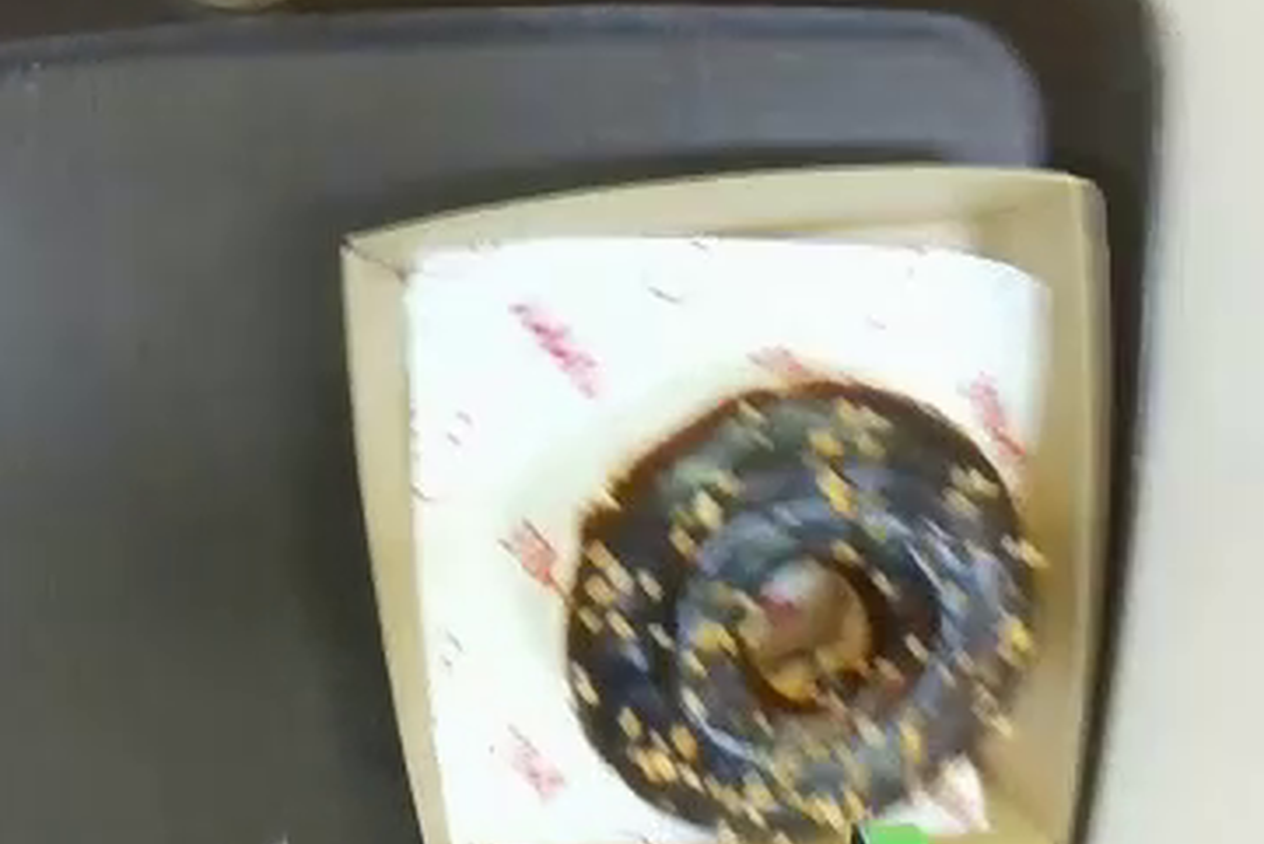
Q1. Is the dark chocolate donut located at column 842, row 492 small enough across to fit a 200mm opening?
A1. Yes

